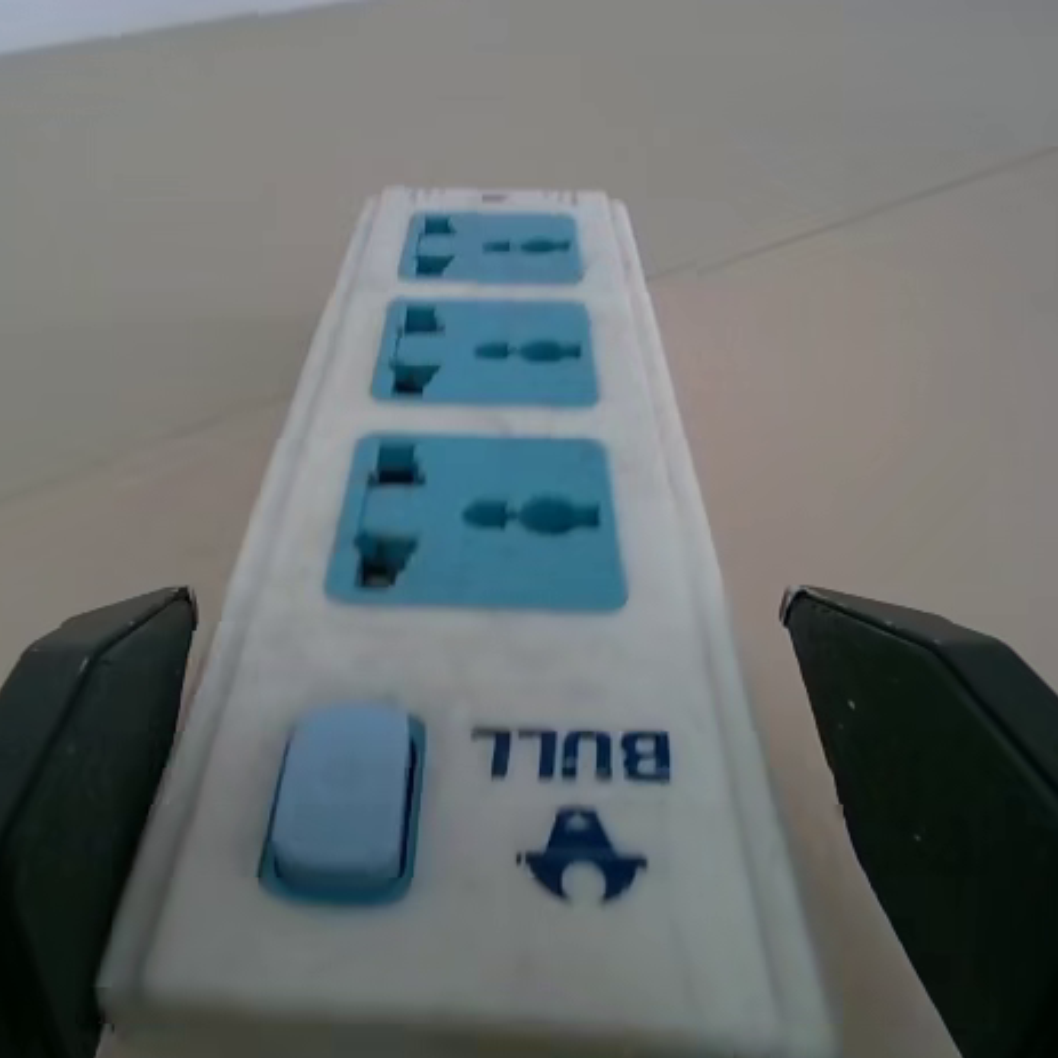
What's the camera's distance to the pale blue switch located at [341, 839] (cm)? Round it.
The z-distance from the camera to the pale blue switch located at [341, 839] is 7 cm.
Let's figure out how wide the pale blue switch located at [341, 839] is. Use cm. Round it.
From the image, the width of the pale blue switch located at [341, 839] is estimated at 1 cm.
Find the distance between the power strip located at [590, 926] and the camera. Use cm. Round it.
The camera sees the power strip located at [590, 926] at a depth of 7 cm.
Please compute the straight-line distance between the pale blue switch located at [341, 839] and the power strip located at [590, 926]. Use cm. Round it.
A straight line from the pale blue switch located at [341, 839] to the power strip located at [590, 926] would be 2 cm long.
